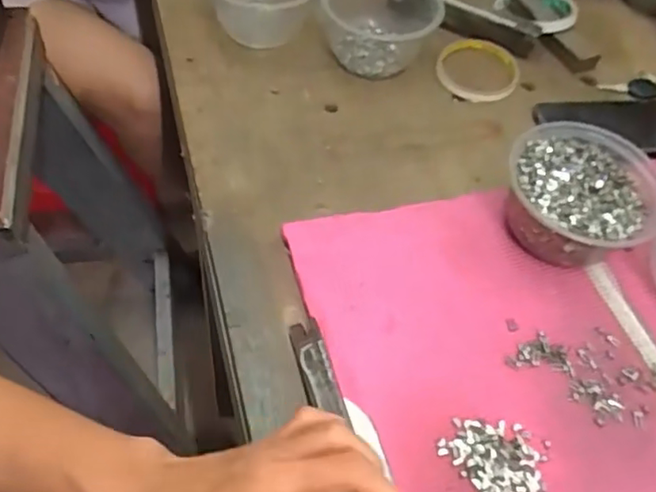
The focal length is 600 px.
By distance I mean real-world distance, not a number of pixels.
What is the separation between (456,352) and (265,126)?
267mm

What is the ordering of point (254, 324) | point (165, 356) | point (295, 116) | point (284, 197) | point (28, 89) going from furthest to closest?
point (165, 356)
point (28, 89)
point (295, 116)
point (284, 197)
point (254, 324)

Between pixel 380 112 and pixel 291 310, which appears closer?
pixel 291 310

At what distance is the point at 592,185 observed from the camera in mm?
484

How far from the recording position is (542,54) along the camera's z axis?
0.65 metres

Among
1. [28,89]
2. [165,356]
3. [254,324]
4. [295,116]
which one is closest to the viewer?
[254,324]

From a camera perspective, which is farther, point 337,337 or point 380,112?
point 380,112

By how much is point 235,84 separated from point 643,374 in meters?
0.41

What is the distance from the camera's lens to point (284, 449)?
0.32 meters

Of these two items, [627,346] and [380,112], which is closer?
[627,346]

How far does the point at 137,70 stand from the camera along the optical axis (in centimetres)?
75.4

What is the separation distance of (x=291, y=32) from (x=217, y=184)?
0.741 ft

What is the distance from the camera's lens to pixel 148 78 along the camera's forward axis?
2.452ft

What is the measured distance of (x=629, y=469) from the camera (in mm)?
392

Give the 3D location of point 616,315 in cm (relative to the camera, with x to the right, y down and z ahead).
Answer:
(21.3, 5.2, 45.9)

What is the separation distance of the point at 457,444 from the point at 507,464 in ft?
0.10

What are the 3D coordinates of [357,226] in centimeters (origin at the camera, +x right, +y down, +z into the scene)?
(2.3, -1.5, 48.1)

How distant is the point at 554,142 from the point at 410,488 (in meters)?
0.28

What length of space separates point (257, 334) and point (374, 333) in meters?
0.08

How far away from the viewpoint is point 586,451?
396mm

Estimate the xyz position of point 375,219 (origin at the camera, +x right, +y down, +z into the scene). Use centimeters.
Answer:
(3.8, -2.1, 48.9)

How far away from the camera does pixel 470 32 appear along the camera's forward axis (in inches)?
25.68

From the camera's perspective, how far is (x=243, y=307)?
1.444 feet
